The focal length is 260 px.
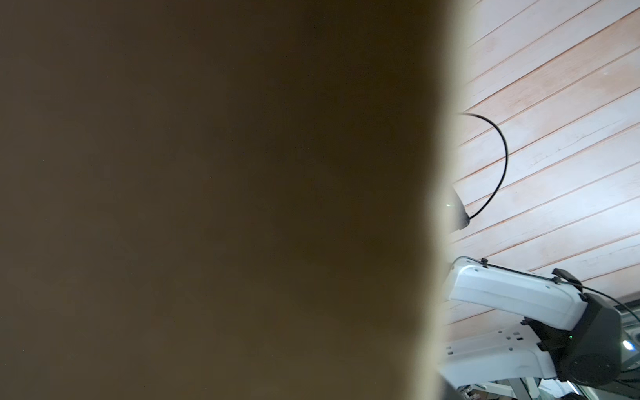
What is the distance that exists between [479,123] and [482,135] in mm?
29

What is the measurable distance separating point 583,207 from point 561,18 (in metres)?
0.406

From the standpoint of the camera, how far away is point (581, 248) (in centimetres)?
72.9

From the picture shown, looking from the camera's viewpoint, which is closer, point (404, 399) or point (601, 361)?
point (404, 399)

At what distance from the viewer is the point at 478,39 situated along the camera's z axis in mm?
661

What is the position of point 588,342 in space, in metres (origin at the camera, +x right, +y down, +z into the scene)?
(0.360, 0.181, 0.391)

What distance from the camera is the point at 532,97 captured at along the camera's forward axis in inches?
26.51

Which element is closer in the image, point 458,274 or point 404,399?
point 404,399

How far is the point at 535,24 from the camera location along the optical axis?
643 millimetres

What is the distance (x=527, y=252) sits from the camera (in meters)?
0.748

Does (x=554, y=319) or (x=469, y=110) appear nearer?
(x=554, y=319)

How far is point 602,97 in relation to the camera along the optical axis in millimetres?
658

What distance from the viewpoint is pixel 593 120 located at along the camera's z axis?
670 mm

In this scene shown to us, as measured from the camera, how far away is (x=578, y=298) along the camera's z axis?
1.329 feet

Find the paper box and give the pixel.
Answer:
(186,192)

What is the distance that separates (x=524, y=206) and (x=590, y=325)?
395 millimetres

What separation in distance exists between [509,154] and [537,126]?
0.250 ft

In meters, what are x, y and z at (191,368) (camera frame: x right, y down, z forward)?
(-0.032, 0.039, 0.061)
